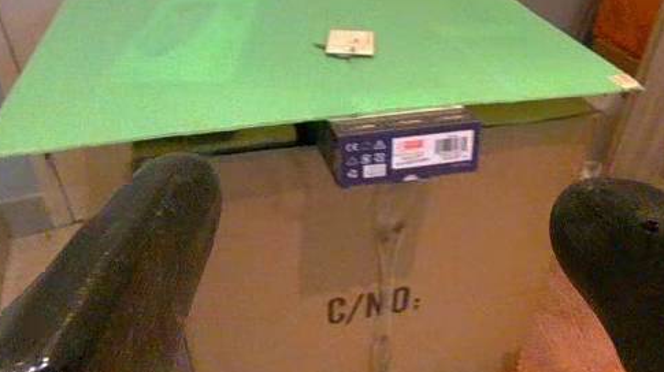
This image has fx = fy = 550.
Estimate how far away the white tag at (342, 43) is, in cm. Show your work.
True size: about 5.2 cm
Opposite edges: (326, 43), (374, 43)
Size in the image = 374 - 326 = 48 px
Depth = focal length * true size / size in the image = 550 * 5.2 / 48 = 59.6 cm
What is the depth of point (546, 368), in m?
0.859
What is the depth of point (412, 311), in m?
0.700
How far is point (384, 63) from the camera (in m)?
0.564
